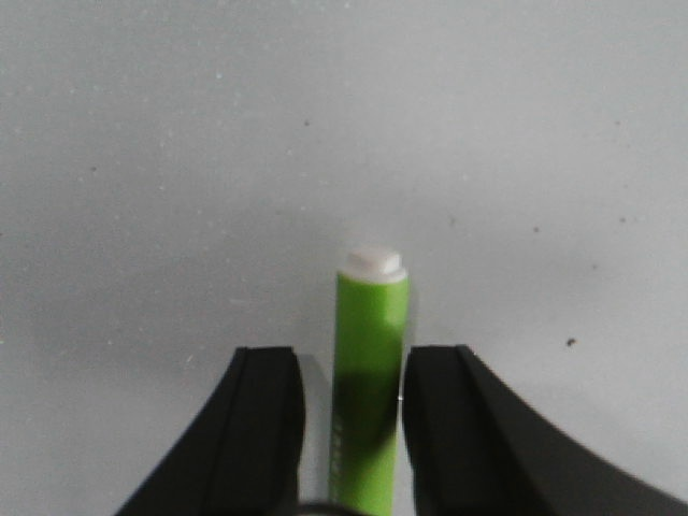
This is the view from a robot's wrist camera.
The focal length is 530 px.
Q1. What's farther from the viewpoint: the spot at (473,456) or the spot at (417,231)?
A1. The spot at (417,231)

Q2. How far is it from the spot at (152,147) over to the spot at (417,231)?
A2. 6.3 centimetres

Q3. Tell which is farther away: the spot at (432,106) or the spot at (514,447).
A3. The spot at (432,106)

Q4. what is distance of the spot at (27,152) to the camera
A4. 11.8 centimetres

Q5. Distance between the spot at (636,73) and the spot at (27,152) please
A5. 13.6 centimetres

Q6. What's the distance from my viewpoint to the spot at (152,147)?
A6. 11.8 centimetres

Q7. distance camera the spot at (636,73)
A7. 11.9 centimetres

